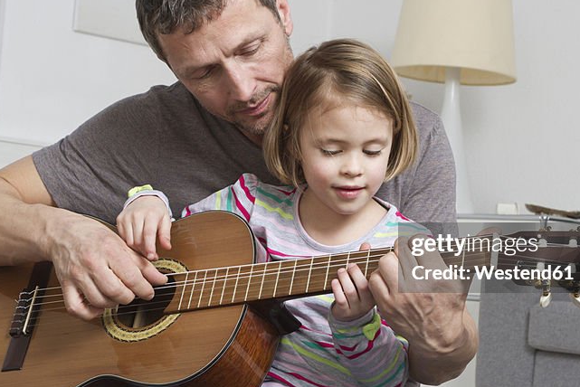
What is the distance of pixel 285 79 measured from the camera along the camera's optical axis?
4.81 ft

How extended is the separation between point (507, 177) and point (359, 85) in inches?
109

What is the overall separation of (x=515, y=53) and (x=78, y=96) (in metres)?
1.69

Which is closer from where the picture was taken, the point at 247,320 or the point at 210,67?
the point at 247,320

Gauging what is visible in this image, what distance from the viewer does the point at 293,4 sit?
4.59m

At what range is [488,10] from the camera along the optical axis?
12.1 feet

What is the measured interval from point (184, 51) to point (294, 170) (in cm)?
27

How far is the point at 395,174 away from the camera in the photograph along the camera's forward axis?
1.36 m

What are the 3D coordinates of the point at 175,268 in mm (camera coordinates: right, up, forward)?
(-151, -99, 1386)

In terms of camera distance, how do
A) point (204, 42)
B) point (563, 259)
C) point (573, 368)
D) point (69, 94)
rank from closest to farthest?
point (563, 259)
point (204, 42)
point (573, 368)
point (69, 94)

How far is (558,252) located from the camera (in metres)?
1.02

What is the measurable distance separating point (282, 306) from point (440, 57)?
8.31 ft

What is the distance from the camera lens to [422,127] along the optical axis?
147 cm

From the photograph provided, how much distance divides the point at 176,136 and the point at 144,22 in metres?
0.19

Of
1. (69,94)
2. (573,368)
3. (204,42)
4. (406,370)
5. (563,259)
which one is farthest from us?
(69,94)

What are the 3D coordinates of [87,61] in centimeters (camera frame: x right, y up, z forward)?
(-78, 51, 401)

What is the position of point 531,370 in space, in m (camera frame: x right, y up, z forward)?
(0.69, -0.51, 2.98)

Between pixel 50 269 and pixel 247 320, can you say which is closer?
pixel 247 320

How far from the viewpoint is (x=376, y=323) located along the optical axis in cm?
119

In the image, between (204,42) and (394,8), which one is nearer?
(204,42)

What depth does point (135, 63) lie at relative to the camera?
4.15 metres

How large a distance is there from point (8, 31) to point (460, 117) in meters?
1.69

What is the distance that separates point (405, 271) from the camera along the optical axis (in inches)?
44.2
